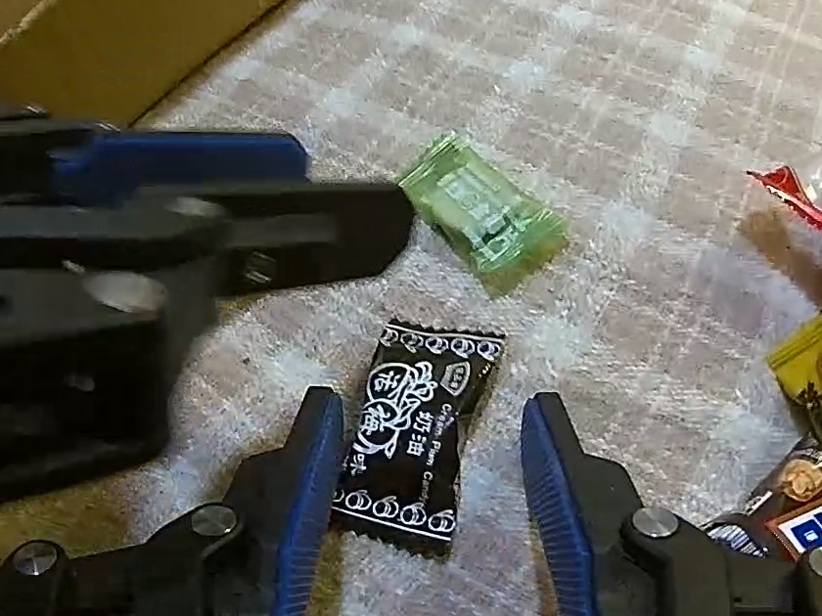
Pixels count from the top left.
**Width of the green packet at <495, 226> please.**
approx. 2.3 cm

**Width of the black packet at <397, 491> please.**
approx. 2.2 cm

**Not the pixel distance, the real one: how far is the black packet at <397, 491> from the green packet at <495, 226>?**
approx. 7.0 cm

